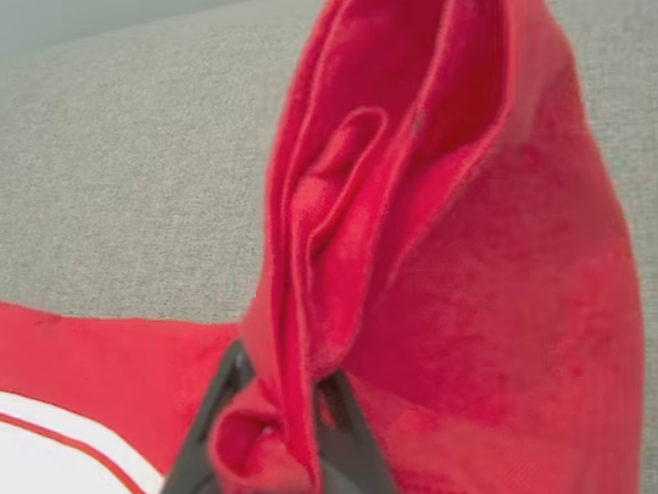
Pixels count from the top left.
Question: Which is at less depth: the spot at pixel (51,329) or the spot at pixel (122,112)?
Answer: The spot at pixel (51,329)

Question: Quick sanity check: the spot at pixel (201,105) more than 60 centimetres out from the camera? Yes or no?
Answer: No

Question: Compare the depth of the spot at pixel (32,211) and the spot at pixel (116,51); which is closer to the camera?
Answer: The spot at pixel (32,211)

